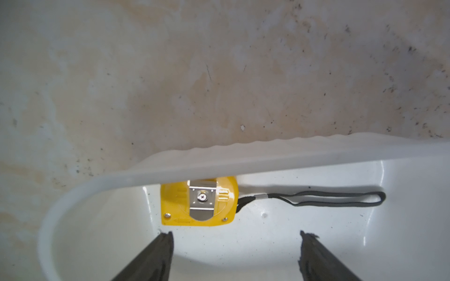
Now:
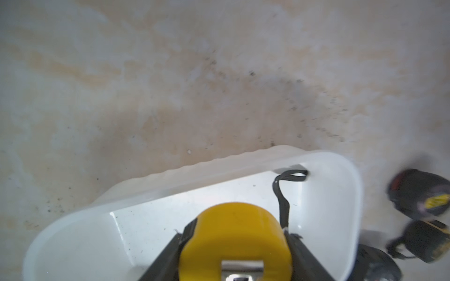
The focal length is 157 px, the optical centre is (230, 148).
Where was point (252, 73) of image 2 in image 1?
[347, 29]
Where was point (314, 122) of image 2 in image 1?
[415, 113]
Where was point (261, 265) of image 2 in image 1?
moved
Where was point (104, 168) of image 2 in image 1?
[142, 131]
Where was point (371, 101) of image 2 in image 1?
out of view
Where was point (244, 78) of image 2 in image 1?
[335, 34]
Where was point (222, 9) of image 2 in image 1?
out of view
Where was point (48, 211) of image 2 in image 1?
[77, 171]
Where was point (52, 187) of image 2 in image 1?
[83, 145]
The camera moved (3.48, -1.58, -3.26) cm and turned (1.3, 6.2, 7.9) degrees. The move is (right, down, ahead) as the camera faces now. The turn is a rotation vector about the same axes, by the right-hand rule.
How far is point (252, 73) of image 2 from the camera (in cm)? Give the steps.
Same point in image 1: (347, 29)
Lens distortion: small, but non-square pixels can throw off triangulation
Depth by eye: about 14.6 cm
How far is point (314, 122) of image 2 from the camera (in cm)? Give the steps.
Same point in image 1: (415, 113)
Lens distortion: small
With the camera's turn undone = (415, 113) rotated by (-1.3, -6.2, -7.9) degrees = (373, 99)
Parallax in x = 373 - 314 = 59 px
Pixels from centre = 373 - 230 = 143 px
Depth = (focal length * move right - pixels from centre * move ahead) / parallax = (157 * 3.48 - 143 * (-3.26)) / 59 = (546.36 - (-466.18)) / 59 = 1012.54 / 59 = 17.2 cm
